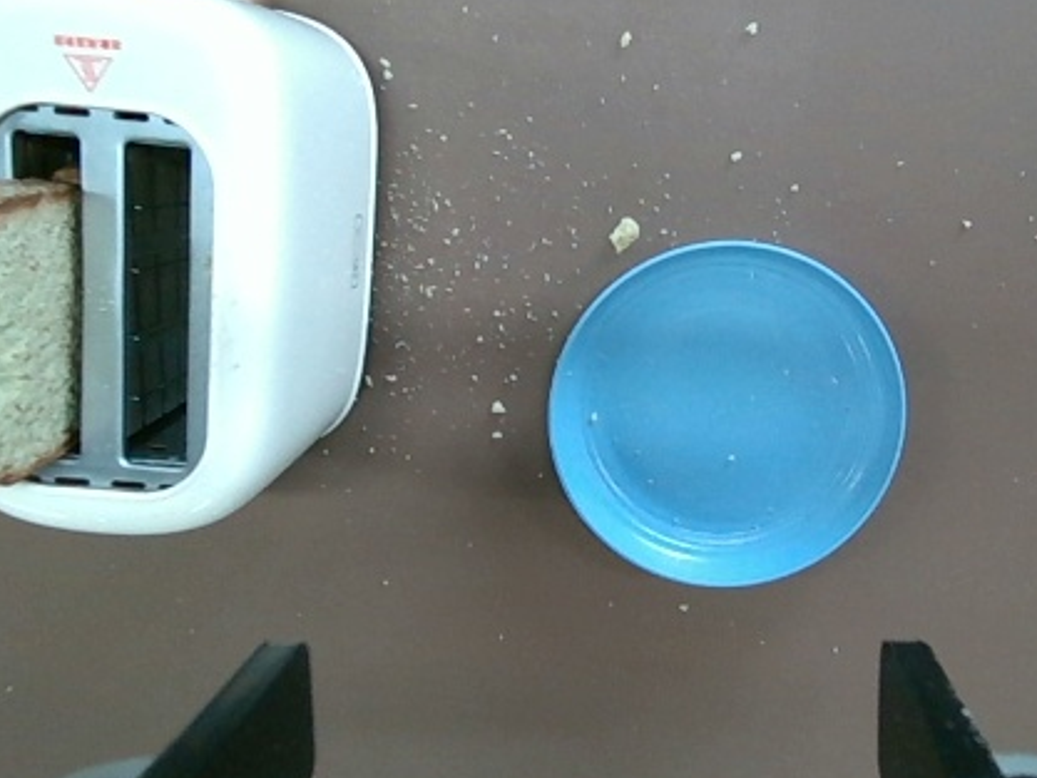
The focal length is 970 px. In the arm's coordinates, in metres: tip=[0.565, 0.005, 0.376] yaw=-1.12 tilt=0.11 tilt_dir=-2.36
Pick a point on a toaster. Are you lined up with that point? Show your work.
Toaster: pixel (292, 242)
Spot straight below the gripper: (617, 290)
Error right in the picture: about -0.130 m
Error up in the picture: about 0.044 m
Picture right, in the arm's axes = (cos(yaw), sin(yaw)) = (cos(-1.12), sin(-1.12)) = (0.436, -0.900)
Picture up, in the arm's axes = (-sin(yaw), cos(yaw)) = (0.900, 0.436)
Move = error right * picture right + error up * picture up = -0.130 * (0.436, -0.900) + 0.044 * (0.900, 0.436) = (-0.017, 0.136) m
Target = tip + move = (0.565, 0.005) + (-0.017, 0.136) = (0.548, 0.141) m
Distance to move = sqrt((-0.017)^2 + 0.136^2) = 0.137 m
Lined up (within 0.02 m)? 0.137 >= 0.02, so no
